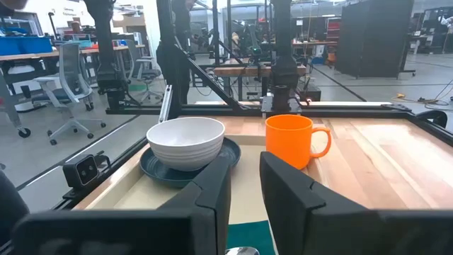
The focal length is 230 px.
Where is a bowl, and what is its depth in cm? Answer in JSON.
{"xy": [185, 138], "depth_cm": 50.4}
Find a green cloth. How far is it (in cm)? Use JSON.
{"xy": [249, 234], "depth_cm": 29.0}
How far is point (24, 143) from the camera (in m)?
3.130
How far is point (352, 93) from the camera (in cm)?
418.5
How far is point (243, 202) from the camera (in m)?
0.355
